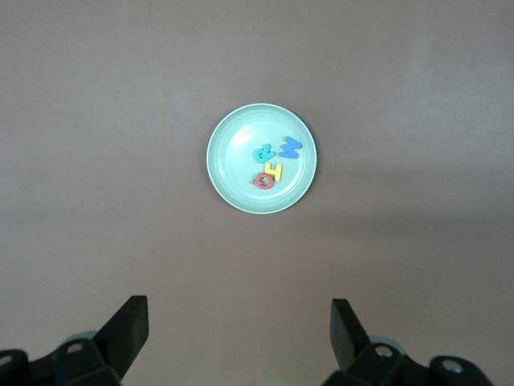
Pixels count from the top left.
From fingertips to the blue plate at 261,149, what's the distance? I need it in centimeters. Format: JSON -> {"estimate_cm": 43.8}
